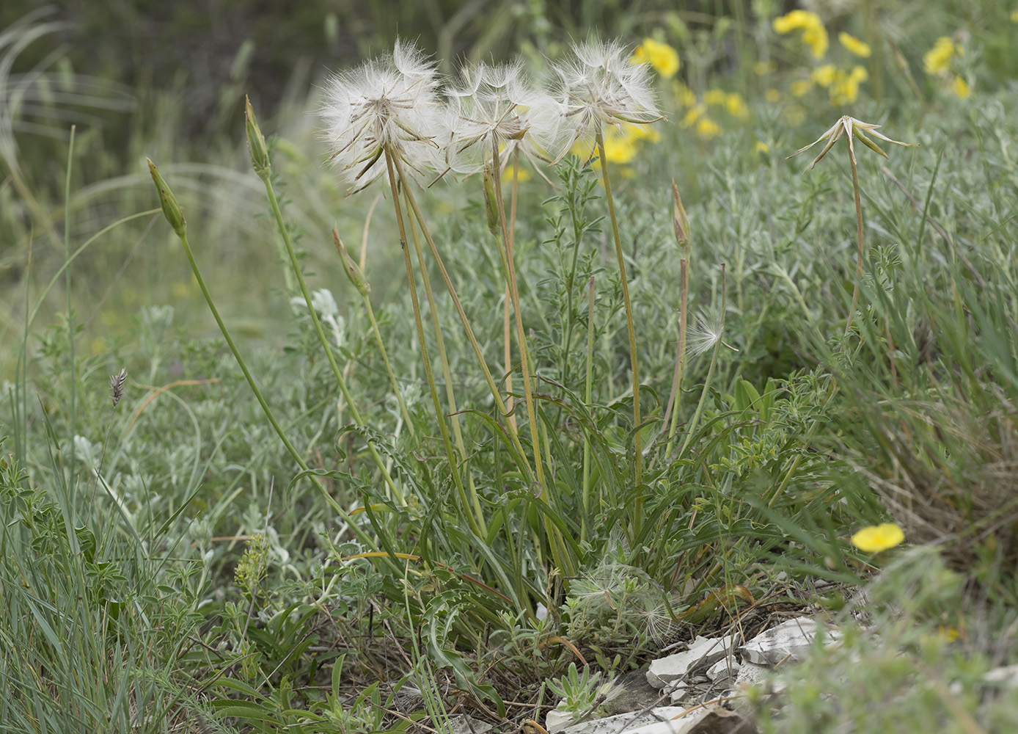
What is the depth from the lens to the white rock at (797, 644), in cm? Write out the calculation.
Edge pixels: (740, 650), (841, 634)
Real size across the line of sight: about 4.0 cm
Size in the image = sqrt((841 - 740)^2 + (650 - 634)^2) = 102 px
Focal length: about 2770 px
Depth = focal length * real size / size in the image = 2770 * 4.0 / 102 = 108.6 cm
